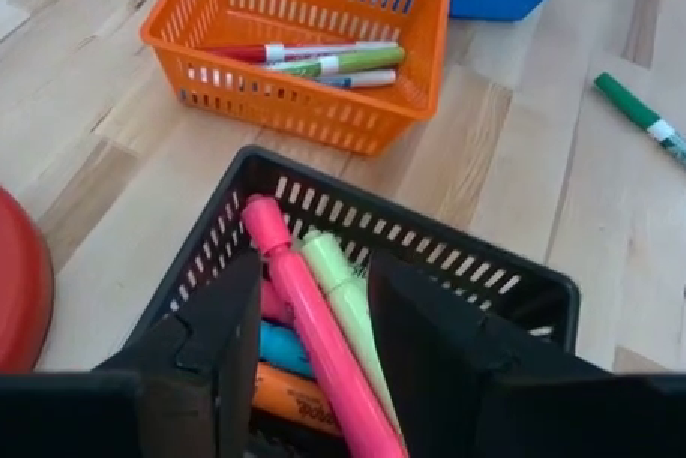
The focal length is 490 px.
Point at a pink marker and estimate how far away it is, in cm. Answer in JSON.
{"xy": [306, 323], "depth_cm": 20.0}
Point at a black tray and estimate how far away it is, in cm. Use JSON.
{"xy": [541, 286], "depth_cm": 20.4}
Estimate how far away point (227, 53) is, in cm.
29.7
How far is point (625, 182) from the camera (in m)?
0.298
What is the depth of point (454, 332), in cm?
6.9
